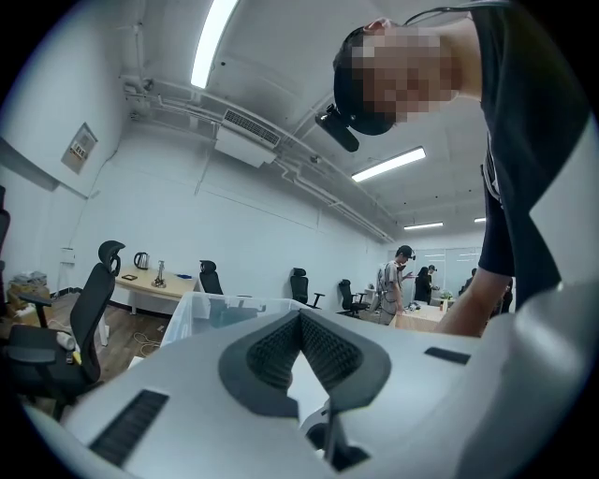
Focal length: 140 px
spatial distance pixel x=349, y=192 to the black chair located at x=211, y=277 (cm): 383
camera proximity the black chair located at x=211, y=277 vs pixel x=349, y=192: black chair located at x=211, y=277
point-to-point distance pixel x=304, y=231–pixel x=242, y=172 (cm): 175
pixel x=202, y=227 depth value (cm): 199
